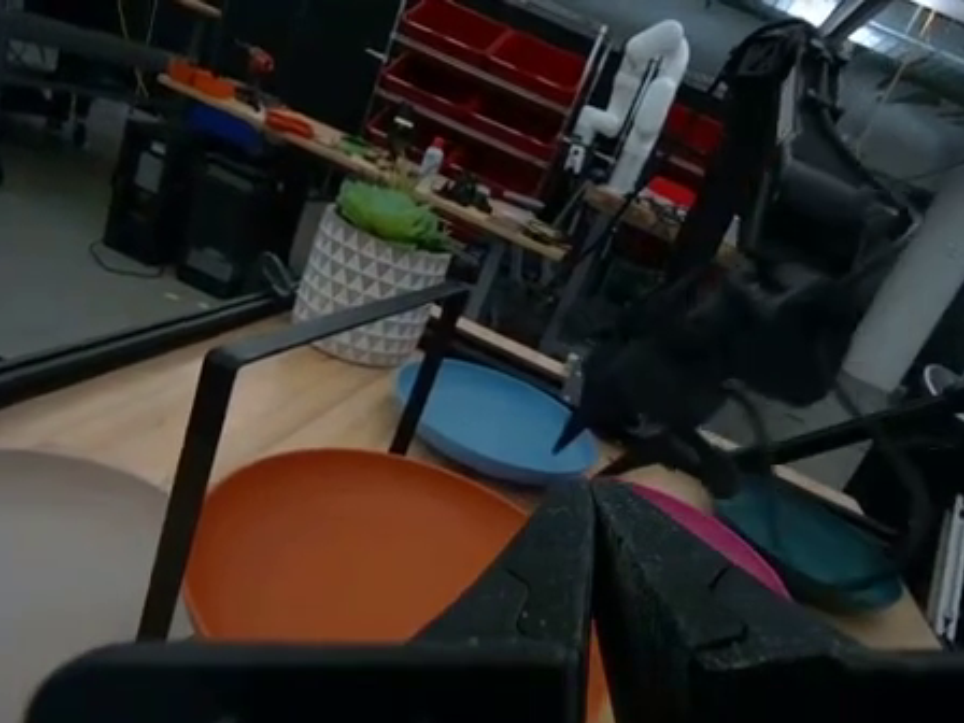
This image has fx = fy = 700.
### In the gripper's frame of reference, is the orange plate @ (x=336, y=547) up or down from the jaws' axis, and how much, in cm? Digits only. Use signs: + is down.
13.3

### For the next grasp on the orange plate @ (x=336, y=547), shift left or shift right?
left

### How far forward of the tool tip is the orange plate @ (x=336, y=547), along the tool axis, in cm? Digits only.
20.0

